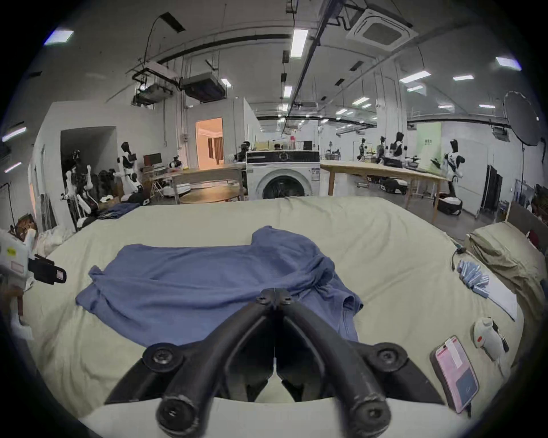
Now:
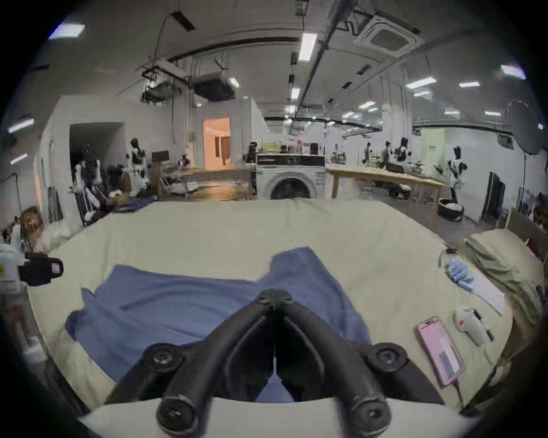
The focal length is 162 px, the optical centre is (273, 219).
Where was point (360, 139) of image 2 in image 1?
[354, 135]
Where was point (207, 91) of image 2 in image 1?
[199, 92]
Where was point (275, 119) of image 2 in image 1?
[268, 118]
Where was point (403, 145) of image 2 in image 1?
[399, 139]
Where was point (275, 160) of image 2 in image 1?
[266, 158]
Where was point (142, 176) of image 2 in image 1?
[134, 180]
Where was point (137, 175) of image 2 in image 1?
[128, 179]
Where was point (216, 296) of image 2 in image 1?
[188, 320]
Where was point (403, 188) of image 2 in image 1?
[400, 182]
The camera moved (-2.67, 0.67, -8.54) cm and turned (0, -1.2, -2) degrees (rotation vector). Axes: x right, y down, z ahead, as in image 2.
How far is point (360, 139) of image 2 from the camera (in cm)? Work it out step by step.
Same point in image 1: (354, 135)
Lens distortion: too large to triangulate
Depth ≈ 613.9 cm
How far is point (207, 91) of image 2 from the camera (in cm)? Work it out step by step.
Same point in image 1: (199, 92)
Lens distortion: too large to triangulate
Depth ≈ 397.9 cm
